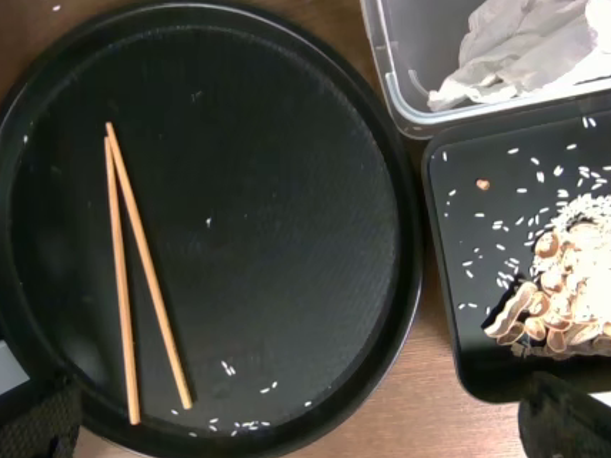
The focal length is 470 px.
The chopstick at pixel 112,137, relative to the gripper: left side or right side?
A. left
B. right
A
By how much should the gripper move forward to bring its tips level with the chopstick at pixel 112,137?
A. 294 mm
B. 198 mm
A
